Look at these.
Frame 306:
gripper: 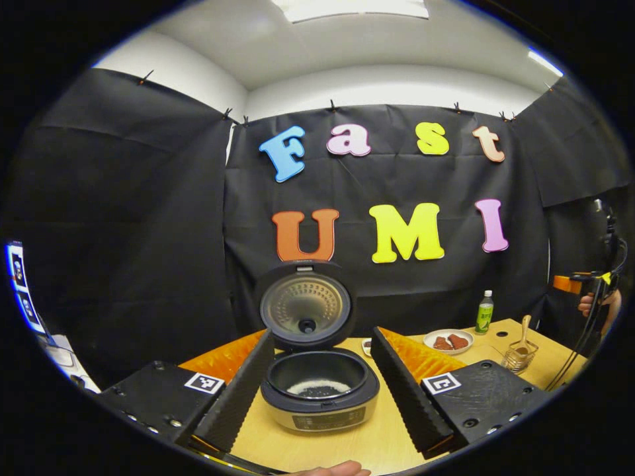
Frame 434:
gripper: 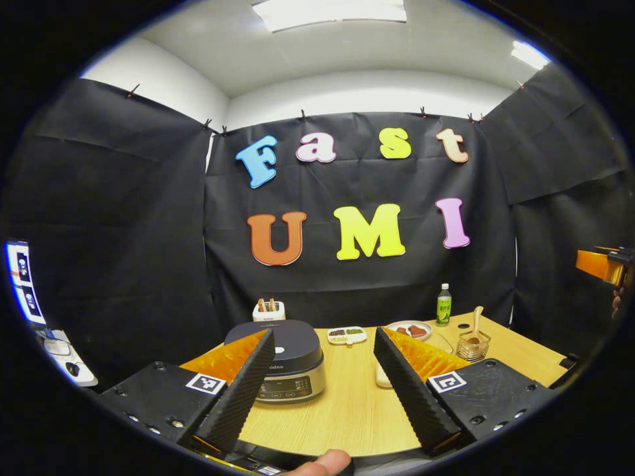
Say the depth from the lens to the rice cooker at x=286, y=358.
32.2 cm
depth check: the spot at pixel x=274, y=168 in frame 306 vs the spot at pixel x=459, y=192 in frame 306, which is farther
The spot at pixel x=274, y=168 in frame 306
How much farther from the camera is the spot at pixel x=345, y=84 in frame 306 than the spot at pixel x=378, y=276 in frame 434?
39.6 cm
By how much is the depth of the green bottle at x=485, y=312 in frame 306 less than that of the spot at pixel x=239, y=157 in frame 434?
60.8 cm
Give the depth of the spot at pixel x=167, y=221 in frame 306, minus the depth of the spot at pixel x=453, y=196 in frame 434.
-23.1 cm
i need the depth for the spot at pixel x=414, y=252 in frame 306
92.7 cm
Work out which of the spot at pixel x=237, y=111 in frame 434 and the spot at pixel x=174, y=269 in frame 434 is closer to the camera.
The spot at pixel x=174, y=269 in frame 434
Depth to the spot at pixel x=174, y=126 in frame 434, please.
85.8 cm
